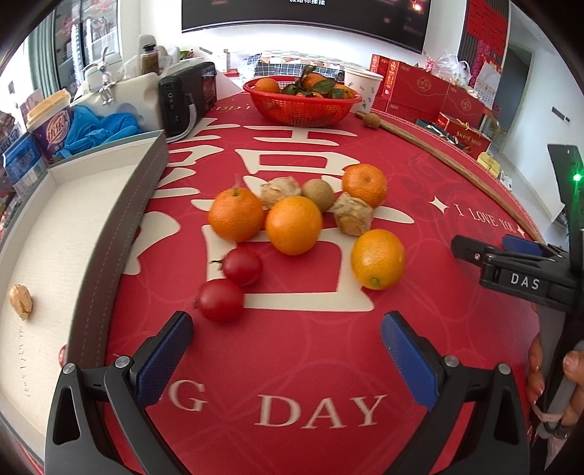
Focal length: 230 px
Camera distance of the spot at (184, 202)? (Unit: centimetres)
about 16.9 centimetres
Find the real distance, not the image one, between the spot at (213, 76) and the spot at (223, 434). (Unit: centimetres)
about 43.6 centimetres
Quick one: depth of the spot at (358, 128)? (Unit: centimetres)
about 29.0 centimetres
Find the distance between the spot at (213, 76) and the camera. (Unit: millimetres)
about 276 millimetres
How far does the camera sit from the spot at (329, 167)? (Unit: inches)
about 8.3 inches
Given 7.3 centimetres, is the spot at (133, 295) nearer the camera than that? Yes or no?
no
